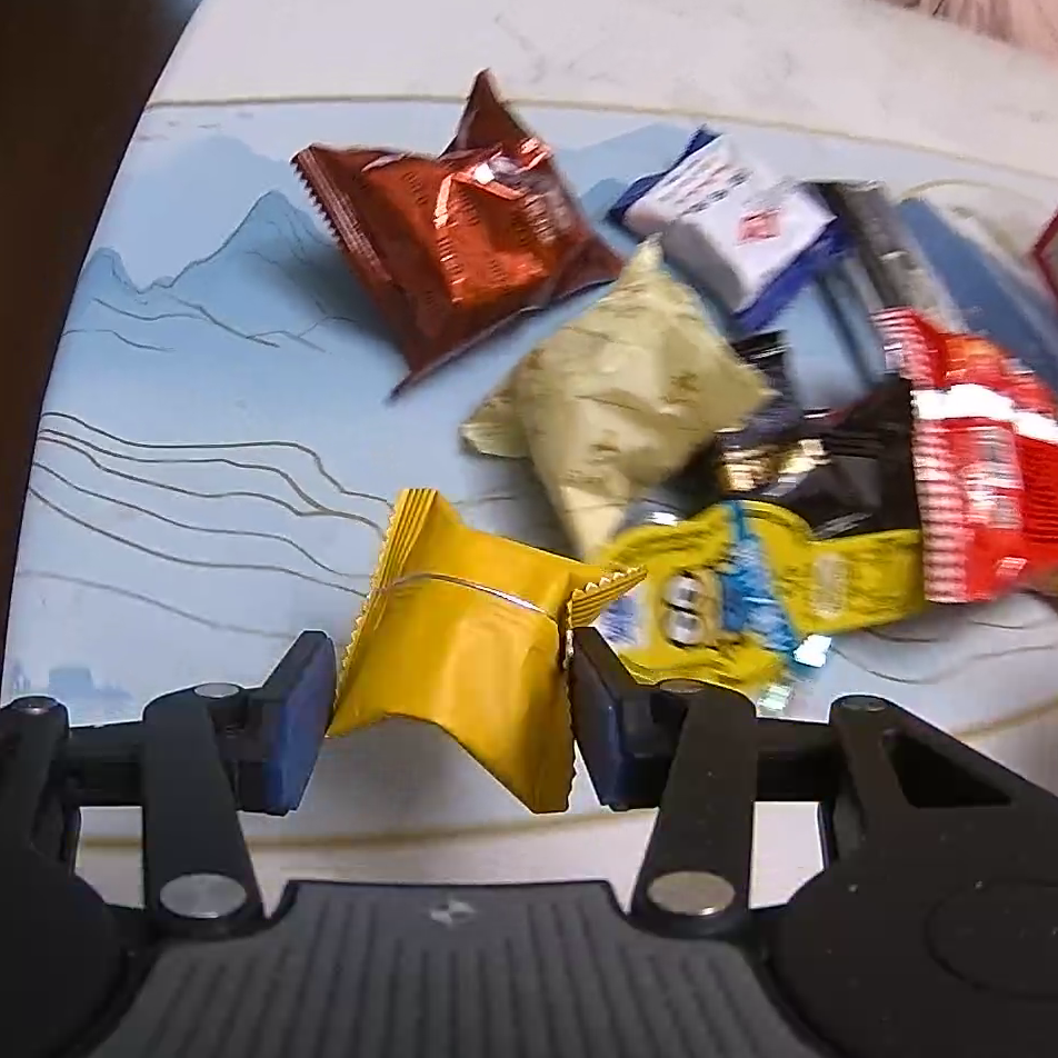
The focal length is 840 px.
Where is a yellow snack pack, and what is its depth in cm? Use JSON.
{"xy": [634, 386], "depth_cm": 21.0}
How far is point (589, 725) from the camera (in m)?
0.12
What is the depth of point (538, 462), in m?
0.22
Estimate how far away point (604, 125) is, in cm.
34.4
